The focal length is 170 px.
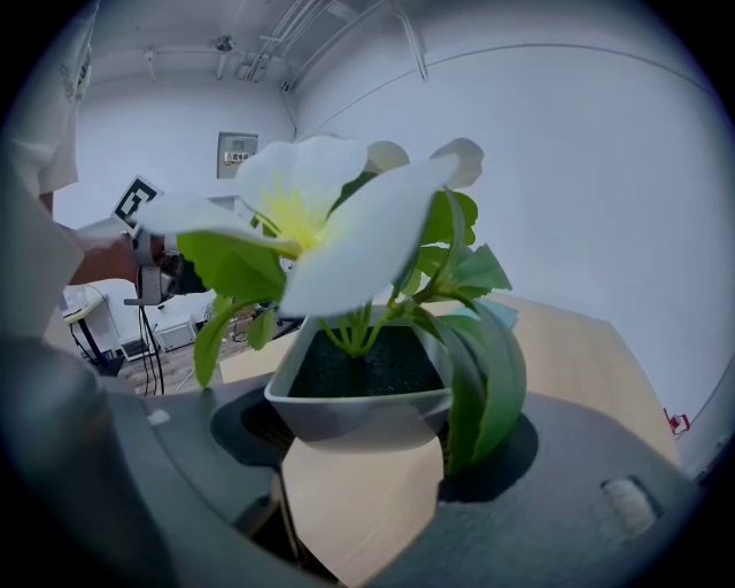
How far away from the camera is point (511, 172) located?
22.04 inches

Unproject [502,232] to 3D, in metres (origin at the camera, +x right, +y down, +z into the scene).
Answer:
(0.627, -0.273, 0.675)

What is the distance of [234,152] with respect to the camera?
50.28 inches

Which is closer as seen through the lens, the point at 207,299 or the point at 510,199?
the point at 510,199

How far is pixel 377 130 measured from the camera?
95.1 cm

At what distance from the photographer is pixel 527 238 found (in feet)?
1.965

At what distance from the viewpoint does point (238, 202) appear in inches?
60.17

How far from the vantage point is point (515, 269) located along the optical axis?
67.3 centimetres

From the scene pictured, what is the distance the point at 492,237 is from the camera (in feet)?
2.348

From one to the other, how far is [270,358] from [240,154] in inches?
87.62

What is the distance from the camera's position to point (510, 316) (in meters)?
0.442

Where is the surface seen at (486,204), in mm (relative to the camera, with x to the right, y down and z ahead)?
(565, -411, 690)

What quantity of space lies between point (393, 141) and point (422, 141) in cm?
21.2

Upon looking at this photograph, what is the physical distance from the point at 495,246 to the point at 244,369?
1040 mm

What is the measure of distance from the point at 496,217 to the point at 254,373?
3.448 ft
